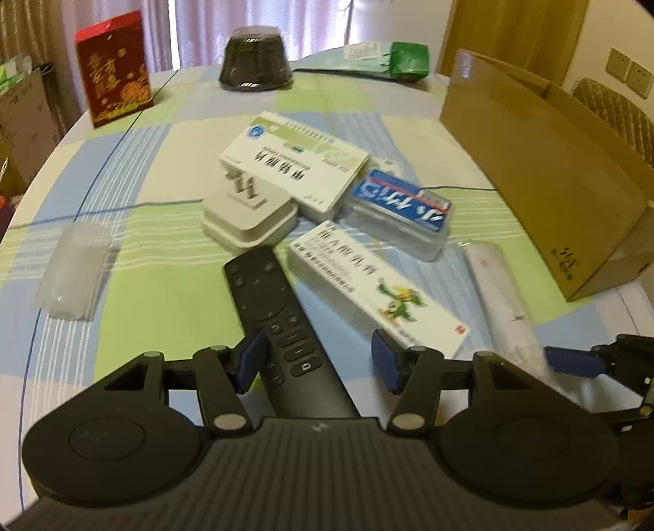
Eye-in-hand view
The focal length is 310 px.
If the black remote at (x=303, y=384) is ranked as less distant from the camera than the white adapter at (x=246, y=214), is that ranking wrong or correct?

Correct

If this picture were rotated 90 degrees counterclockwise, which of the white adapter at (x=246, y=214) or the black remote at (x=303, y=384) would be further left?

The white adapter

